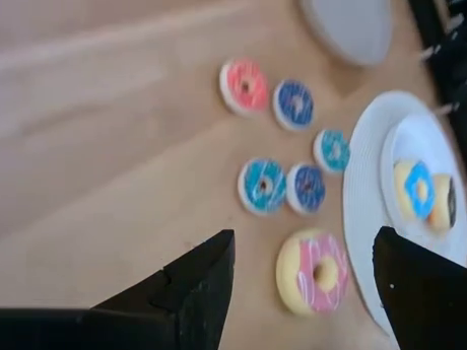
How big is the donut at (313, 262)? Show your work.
Physical size ≈ 7.8 cm
Opposite edges: (312, 228), (312, 315)
Size in the image = 315 - 228 = 87 px
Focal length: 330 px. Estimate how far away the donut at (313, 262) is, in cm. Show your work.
Depth = focal length × physical size / size in the image = 330 × 7.8 / 87 = 29.6 cm
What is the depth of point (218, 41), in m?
0.294
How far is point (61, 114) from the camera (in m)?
0.206
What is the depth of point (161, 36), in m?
0.258
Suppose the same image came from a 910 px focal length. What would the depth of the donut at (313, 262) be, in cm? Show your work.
Depth = focal length × physical size / size in the image = 910 × 7.8 / 87 = 81.6 cm
